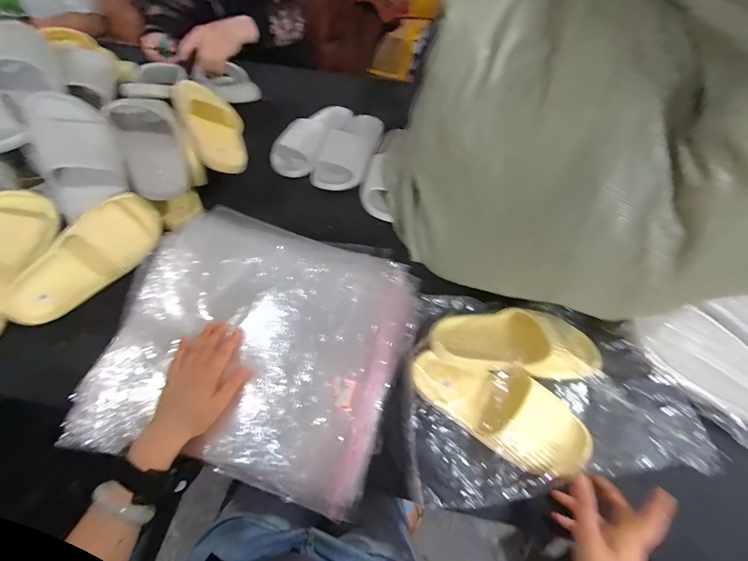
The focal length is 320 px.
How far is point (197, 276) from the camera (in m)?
0.43
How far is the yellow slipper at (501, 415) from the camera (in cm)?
42.8
